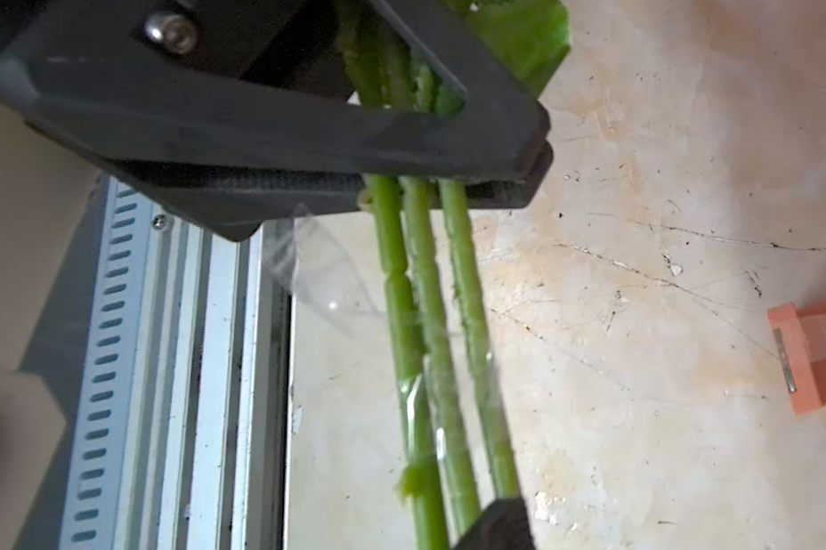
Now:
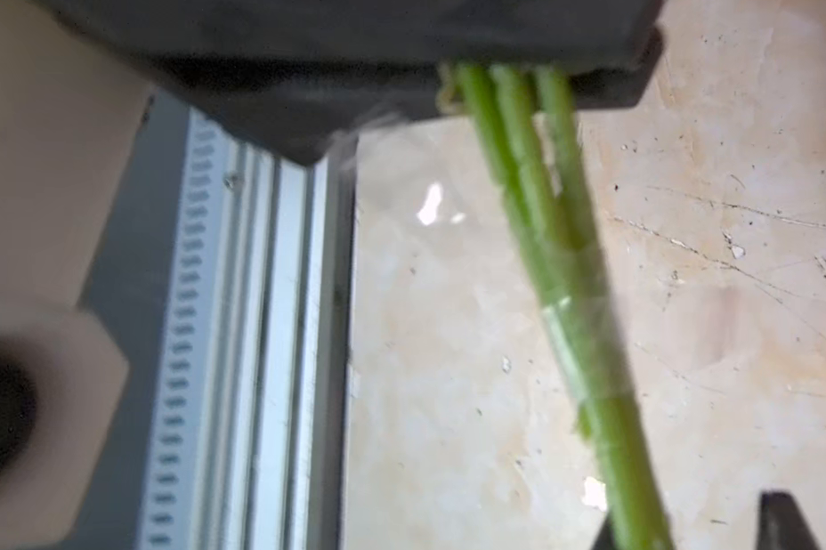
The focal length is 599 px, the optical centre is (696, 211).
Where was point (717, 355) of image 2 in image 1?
[659, 366]
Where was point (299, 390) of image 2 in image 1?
[236, 430]
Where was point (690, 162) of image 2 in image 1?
[629, 189]
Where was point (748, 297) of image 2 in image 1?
[686, 311]
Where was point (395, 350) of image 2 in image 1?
[339, 382]
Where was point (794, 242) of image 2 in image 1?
[726, 258]
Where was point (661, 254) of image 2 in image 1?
[605, 274]
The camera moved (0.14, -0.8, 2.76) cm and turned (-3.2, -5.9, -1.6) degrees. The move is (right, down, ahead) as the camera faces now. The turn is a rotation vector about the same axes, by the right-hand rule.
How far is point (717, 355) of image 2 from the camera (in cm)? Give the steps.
Match in image 1: (659, 366)
Lens distortion: small, but non-square pixels can throw off triangulation
Depth by eye ≈ 30.4 cm
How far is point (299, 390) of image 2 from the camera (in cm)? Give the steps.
Match in image 1: (236, 430)
Lens distortion: small, but non-square pixels can throw off triangulation
Depth by eye ≈ 37.2 cm
